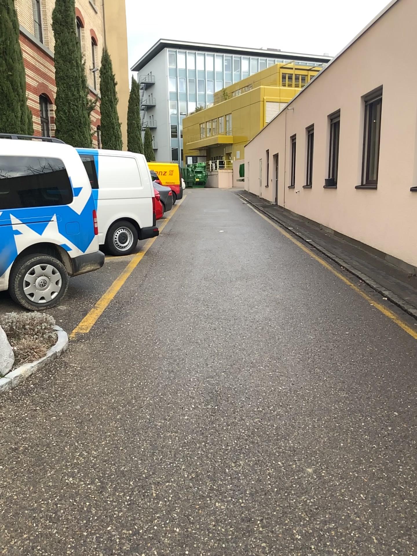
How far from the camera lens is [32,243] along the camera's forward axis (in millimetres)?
4918

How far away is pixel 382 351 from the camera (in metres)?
3.97

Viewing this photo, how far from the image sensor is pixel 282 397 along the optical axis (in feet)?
10.5

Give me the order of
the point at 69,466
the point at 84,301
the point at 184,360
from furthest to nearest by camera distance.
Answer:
1. the point at 84,301
2. the point at 184,360
3. the point at 69,466

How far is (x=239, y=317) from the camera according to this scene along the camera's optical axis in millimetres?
4797

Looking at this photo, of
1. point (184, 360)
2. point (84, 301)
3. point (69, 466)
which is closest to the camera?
point (69, 466)

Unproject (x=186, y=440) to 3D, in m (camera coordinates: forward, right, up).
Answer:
(2.67, -0.12, -0.98)

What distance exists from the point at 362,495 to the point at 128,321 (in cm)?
293

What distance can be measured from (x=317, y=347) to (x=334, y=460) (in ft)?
5.27

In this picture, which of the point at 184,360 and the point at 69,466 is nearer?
the point at 69,466

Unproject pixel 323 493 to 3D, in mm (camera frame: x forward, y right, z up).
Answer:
(2258, 567, -1081)

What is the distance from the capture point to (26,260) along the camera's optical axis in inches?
187

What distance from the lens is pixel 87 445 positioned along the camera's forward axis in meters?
2.62

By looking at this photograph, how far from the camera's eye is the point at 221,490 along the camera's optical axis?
7.42ft

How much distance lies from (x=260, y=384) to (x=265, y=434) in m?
0.66

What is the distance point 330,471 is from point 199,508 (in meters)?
0.73

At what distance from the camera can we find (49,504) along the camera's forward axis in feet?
7.13

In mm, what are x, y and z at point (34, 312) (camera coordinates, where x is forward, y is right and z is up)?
(4406, -1648, -390)

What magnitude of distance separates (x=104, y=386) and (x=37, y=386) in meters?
0.48

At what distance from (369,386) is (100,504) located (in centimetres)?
208

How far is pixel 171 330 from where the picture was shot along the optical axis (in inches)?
175
